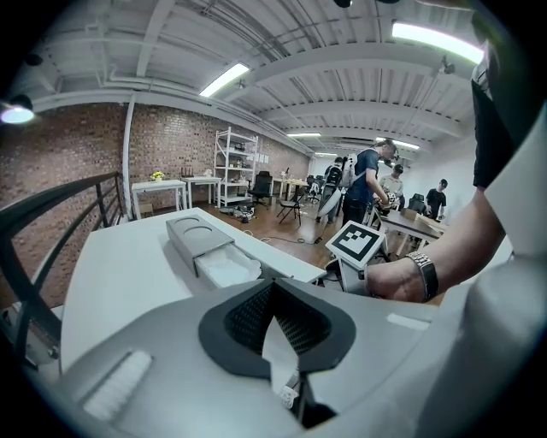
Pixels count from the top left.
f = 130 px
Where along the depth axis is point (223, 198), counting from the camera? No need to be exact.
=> I'd estimate 299 cm.
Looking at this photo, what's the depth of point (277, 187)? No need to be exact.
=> Roughly 517 cm.
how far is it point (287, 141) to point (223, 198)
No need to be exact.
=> 352 cm or so.
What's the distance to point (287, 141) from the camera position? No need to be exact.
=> Roughly 467 cm.
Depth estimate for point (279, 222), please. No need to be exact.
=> Looks like 252 cm.
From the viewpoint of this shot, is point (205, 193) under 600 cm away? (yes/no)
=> yes
